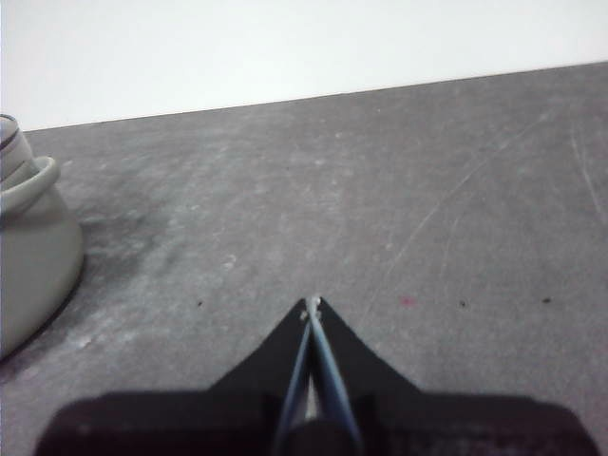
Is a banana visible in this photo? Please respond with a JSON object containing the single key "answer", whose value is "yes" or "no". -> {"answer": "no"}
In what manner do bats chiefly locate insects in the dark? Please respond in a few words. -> By using echolocation
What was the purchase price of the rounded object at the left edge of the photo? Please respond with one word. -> Unknown
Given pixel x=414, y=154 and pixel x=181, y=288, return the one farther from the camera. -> Pixel x=414, y=154.
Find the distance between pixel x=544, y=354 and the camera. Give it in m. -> About 0.249m.
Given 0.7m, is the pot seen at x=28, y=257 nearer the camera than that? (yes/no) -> Yes.
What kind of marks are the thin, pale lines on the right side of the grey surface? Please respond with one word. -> Scratches
